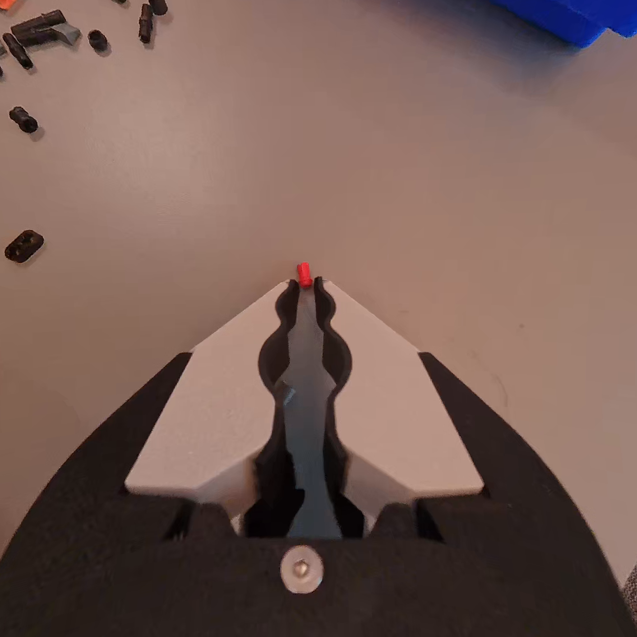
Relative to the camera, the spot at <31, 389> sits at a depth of 14.5 centimeters.
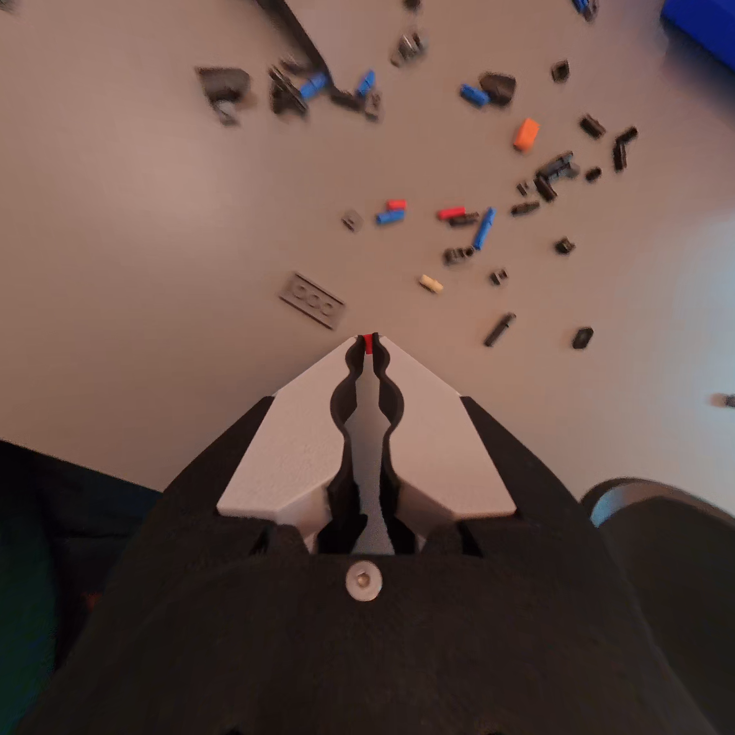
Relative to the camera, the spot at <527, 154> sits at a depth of 18.4 centimeters.
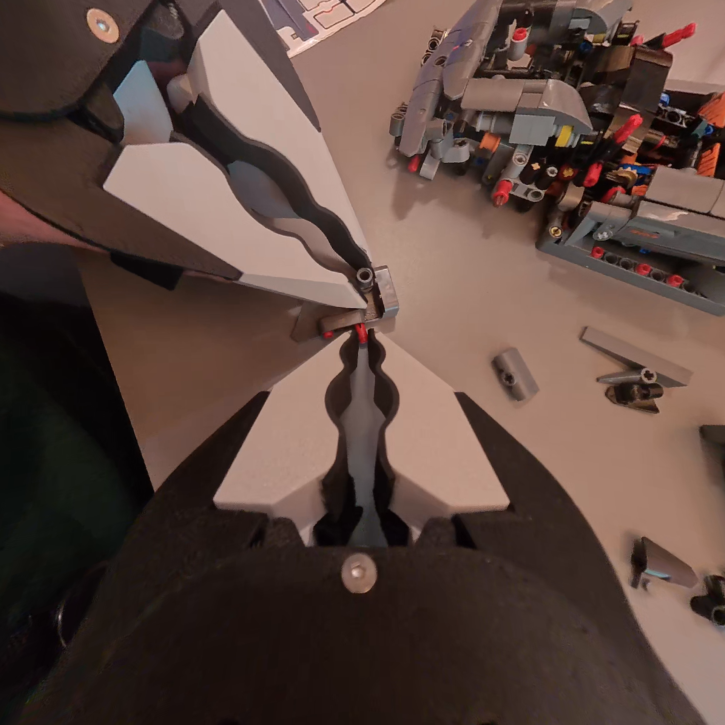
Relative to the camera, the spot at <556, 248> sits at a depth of 15.9 centimeters.
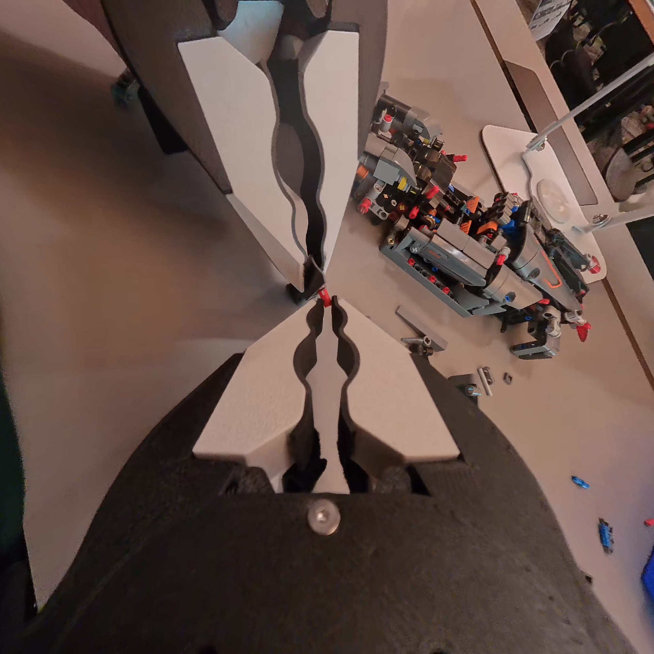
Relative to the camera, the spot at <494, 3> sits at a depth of 46.8 centimeters.
